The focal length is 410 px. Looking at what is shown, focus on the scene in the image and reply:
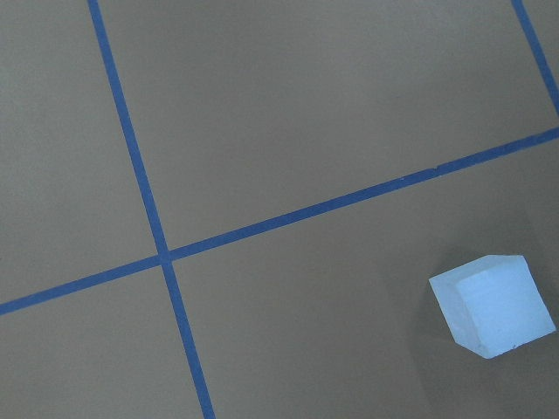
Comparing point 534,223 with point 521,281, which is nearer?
point 521,281

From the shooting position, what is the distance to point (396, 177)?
0.385 meters

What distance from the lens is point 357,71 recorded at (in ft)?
1.298

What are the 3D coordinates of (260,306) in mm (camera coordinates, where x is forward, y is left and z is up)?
(377, 17, -89)

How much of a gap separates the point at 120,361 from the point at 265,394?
0.136 m

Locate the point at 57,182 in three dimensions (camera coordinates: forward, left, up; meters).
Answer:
(0.392, 0.215, 0.028)

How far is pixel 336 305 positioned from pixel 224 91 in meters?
0.232

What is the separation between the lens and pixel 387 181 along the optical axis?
1.264 ft

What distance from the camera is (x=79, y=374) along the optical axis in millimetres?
374

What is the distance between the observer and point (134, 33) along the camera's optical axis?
404mm

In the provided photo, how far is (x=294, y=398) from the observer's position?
1.209 feet

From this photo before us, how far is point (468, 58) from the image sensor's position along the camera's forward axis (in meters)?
0.395

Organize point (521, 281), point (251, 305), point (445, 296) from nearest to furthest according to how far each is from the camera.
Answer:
point (521, 281) < point (445, 296) < point (251, 305)

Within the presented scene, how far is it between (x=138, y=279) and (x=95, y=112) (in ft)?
0.556

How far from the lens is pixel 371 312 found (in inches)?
14.74

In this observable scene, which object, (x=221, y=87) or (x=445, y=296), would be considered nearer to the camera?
(x=445, y=296)

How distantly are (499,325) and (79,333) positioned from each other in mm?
363

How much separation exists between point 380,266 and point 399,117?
0.144 meters

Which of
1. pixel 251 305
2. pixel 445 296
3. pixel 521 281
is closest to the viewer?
pixel 521 281

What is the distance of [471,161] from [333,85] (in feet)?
0.495

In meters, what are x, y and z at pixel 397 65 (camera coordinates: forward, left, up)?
(0.395, -0.115, 0.142)

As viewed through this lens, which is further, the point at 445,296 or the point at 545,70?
the point at 545,70

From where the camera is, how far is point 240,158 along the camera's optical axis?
39.0 cm
